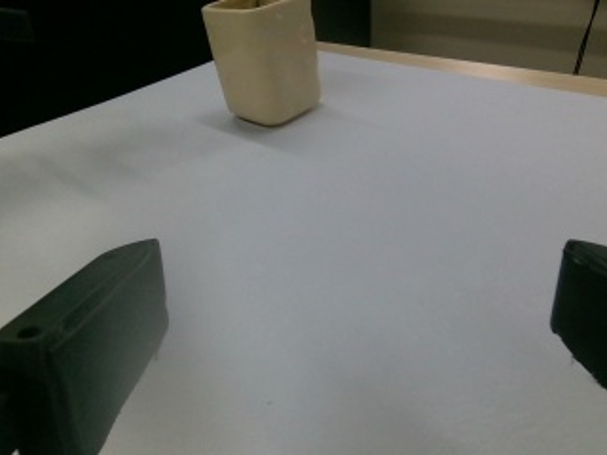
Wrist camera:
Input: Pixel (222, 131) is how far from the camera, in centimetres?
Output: Pixel (222, 131) sits about 42.6 centimetres away.
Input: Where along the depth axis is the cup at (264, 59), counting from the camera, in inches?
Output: Close to 14.6 inches.
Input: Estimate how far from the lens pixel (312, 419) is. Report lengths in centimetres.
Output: Roughly 17.6 centimetres.
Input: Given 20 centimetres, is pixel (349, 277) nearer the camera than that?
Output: no
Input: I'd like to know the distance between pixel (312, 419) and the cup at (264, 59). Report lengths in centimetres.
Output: They're about 30.6 centimetres apart.
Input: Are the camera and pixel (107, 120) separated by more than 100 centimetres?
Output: no
